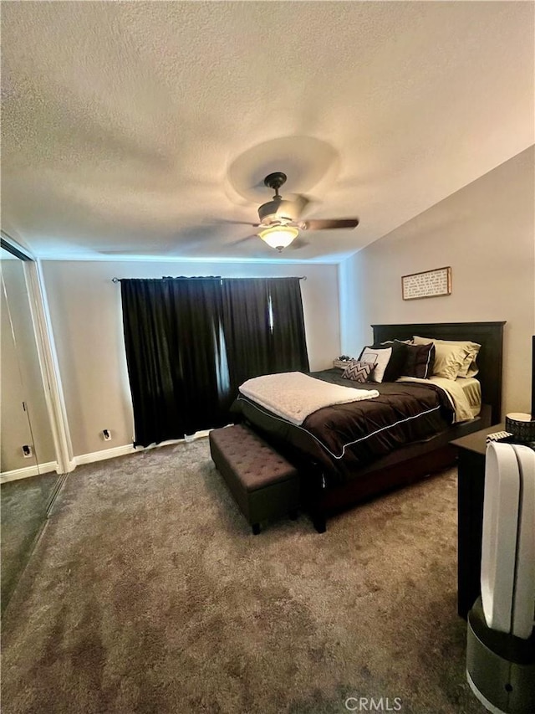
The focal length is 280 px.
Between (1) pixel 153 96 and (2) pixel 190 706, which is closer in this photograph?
(2) pixel 190 706

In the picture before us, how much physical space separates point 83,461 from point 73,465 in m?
0.13

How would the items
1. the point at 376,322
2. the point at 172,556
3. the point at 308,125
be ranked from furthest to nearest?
the point at 376,322 → the point at 172,556 → the point at 308,125

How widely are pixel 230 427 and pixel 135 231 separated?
7.10ft

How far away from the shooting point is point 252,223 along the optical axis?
8.89 feet

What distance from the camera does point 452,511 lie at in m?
2.06

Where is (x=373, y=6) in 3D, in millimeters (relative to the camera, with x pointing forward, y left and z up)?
(1083, -414, 1370)

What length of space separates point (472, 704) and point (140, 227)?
3.56 m

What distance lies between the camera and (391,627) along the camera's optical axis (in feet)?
4.36

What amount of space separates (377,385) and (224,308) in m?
2.23

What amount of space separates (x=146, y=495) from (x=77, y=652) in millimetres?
1291

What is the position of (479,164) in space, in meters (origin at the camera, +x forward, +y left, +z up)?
(2.39, -1.83, 1.66)

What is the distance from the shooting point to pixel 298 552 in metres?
1.81

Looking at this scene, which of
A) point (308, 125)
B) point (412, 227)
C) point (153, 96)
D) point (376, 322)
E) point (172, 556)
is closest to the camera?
point (153, 96)

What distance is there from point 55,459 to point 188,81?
3.75 metres

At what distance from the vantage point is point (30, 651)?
136 centimetres

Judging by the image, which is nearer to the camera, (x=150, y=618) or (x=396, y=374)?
(x=150, y=618)

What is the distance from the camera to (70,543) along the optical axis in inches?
81.6

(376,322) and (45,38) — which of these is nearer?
(45,38)

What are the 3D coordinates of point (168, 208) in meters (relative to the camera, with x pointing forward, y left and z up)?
(2.31, 0.83, 1.24)

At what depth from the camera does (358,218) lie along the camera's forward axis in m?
2.99

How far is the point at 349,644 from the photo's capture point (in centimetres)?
127

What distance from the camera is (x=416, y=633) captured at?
50.9 inches
